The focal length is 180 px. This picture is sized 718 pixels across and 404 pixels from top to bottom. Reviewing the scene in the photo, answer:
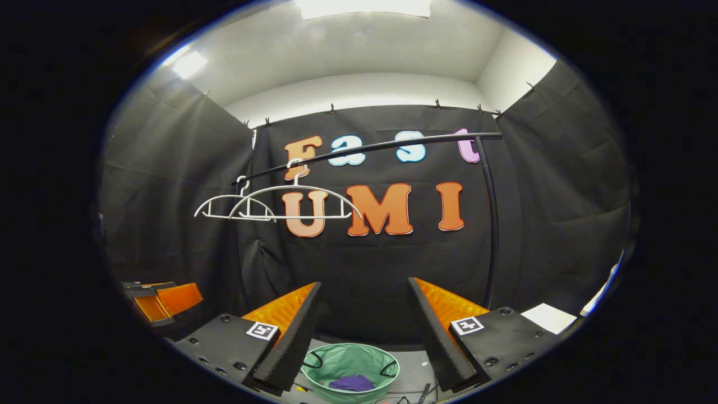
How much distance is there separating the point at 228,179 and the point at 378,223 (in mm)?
1024

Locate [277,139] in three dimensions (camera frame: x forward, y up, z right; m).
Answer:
(1.191, 0.570, -0.641)

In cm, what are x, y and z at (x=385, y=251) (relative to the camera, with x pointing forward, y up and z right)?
(101.3, -29.9, 13.9)

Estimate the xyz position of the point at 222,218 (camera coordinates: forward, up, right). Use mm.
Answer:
(851, -87, -831)

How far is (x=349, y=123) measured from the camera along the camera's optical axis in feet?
3.67

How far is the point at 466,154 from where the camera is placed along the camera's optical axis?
38.74 inches

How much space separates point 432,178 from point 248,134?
4.714 feet

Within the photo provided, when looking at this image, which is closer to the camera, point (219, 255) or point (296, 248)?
point (219, 255)

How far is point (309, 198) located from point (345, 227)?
0.31 m

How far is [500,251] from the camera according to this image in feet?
2.89

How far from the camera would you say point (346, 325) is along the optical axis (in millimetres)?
1026

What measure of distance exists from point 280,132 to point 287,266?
113.5cm

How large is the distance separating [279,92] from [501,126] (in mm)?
2402

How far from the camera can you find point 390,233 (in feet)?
3.31

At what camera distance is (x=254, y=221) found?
1.16 m

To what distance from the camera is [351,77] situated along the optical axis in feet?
5.28

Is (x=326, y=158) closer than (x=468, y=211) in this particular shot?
Yes

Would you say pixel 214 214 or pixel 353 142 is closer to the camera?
pixel 214 214

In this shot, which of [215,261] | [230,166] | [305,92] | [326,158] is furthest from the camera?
[305,92]

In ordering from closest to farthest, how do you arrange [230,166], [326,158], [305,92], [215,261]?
1. [326,158]
2. [215,261]
3. [230,166]
4. [305,92]

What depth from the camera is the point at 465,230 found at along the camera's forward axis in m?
0.95

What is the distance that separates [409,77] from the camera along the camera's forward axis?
154.4 centimetres

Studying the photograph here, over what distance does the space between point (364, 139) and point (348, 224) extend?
0.61 m
